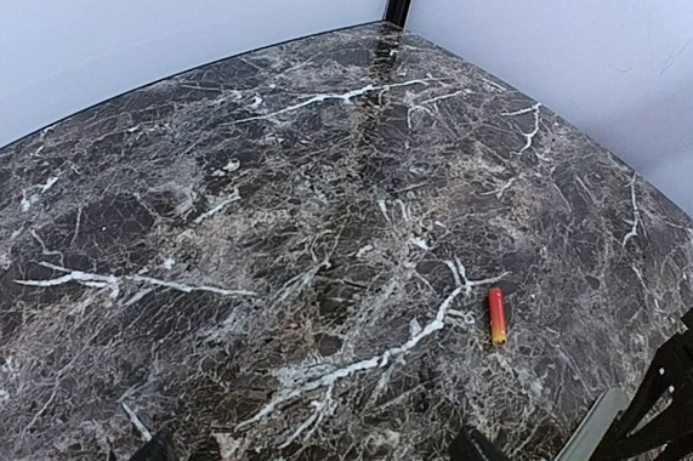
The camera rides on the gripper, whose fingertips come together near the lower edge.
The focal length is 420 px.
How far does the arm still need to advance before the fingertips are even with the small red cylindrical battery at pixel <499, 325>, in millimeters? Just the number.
148

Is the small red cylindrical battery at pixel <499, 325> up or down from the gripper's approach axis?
down

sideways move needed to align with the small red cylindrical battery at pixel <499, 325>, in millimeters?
127 right

